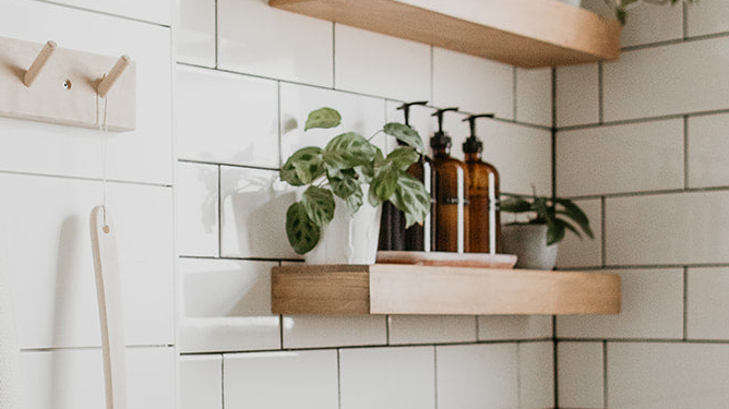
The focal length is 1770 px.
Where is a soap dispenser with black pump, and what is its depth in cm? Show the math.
Location: (393, 216)
Endpoints: (398, 249), (417, 99)
Apparent size = sqrt((417 - 398)^2 + (249 - 99)^2) = 151 px
Actual size: about 15.0 cm
Depth = focal length * actual size / apparent size = 1770 * 15.0 / 151 = 175.8 cm
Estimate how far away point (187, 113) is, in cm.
163.9
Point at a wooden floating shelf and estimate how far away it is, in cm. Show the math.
Location: (442, 291)
Endpoints: (271, 291), (620, 295)
Apparent size = sqrt((620 - 271)^2 + (295 - 291)^2) = 349 px
Actual size: about 34.0 cm
Depth = focal length * actual size / apparent size = 1770 * 34.0 / 349 = 172.4 cm
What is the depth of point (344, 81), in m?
1.81
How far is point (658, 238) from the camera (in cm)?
201.8
